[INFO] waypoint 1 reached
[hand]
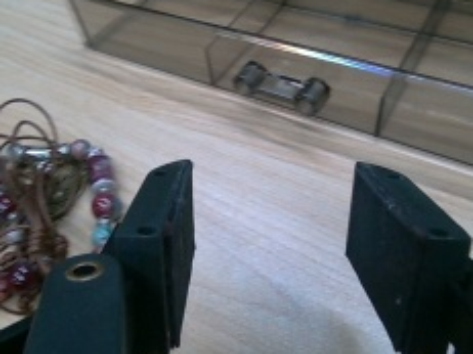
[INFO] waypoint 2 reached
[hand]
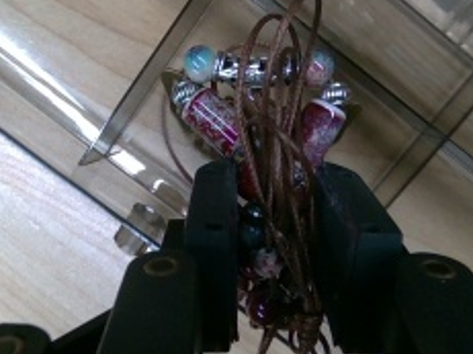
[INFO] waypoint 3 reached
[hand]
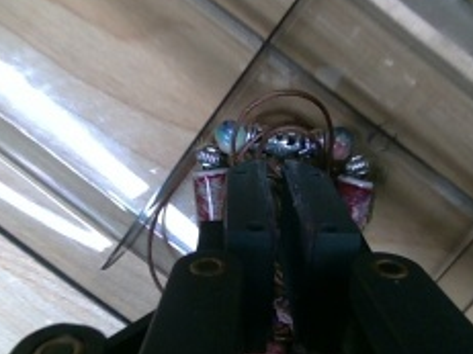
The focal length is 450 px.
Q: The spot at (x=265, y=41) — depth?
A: 0.115 m
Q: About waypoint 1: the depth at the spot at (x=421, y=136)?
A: 0.159 m
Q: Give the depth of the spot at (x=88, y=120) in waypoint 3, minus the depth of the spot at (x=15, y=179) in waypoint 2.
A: -0.021 m
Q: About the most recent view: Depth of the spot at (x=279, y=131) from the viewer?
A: 0.106 m
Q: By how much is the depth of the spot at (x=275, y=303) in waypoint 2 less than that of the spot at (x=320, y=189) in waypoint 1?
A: 0.060 m
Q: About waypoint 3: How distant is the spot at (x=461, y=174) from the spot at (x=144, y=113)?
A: 0.085 m
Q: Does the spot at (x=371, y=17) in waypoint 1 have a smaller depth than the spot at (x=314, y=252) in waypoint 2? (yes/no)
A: no
